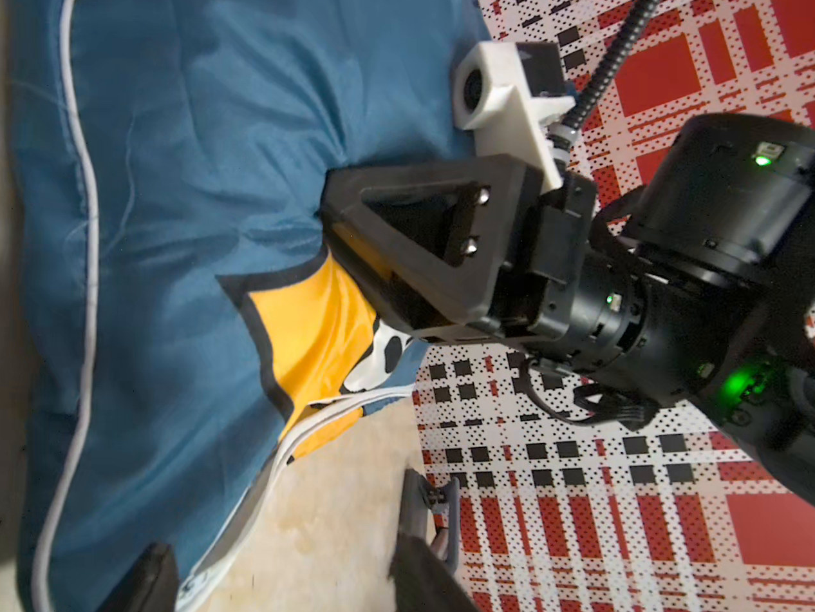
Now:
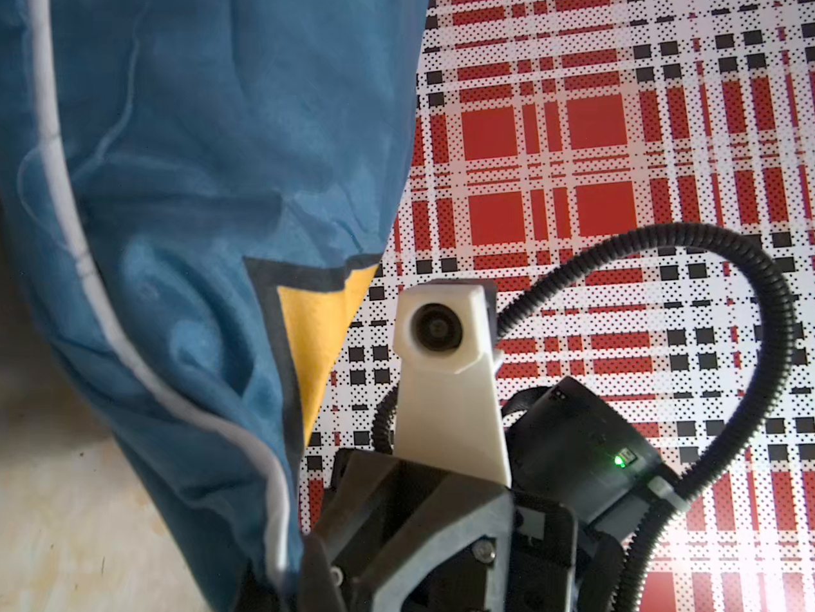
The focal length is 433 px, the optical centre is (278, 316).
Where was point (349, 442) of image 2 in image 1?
[522, 456]
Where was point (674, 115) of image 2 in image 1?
out of view
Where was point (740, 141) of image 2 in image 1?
out of view
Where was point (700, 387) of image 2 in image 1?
out of view
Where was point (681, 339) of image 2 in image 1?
out of view
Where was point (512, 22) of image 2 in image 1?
out of view
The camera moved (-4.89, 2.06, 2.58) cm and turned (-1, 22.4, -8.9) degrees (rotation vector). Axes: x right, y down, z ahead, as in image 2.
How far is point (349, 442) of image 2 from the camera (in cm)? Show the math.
Same point in image 1: (522, 456)
Lens distortion: small, but non-square pixels can throw off triangulation
Depth ≈ 60.0 cm
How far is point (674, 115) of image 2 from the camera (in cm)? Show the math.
Same point in image 1: out of view, so can't triangulate
Depth ≈ 56.8 cm
